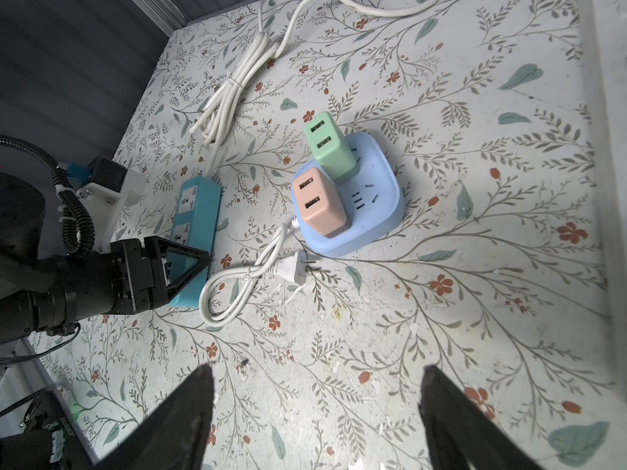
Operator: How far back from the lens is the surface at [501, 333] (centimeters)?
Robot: 18.3 centimeters.
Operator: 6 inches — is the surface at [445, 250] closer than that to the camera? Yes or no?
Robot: No.
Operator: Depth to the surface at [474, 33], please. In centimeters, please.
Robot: 25.5 centimeters.
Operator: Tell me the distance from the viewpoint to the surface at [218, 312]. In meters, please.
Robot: 0.316 meters.
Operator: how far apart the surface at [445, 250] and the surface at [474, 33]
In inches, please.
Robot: 8.3 inches.
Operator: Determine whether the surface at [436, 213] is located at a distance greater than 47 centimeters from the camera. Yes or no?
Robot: No.
